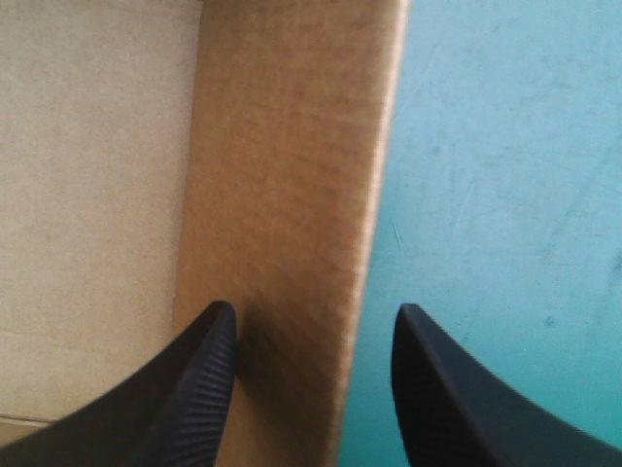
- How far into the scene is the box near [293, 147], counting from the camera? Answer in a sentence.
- From where the picture was taken, the box near [293, 147] is about 0.108 meters away.
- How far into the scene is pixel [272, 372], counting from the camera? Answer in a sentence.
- From where the picture was taken, pixel [272, 372] is about 0.113 meters away.
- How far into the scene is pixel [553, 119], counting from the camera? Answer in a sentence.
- From where the picture was taken, pixel [553, 119] is about 0.192 meters away.
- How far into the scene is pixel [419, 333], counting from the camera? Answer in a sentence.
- From where the picture was taken, pixel [419, 333] is about 0.101 meters away.
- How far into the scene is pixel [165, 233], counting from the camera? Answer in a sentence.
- From where the picture was taken, pixel [165, 233] is about 0.192 meters away.
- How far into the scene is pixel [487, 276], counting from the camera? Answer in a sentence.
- From where the picture was taken, pixel [487, 276] is about 0.202 meters away.
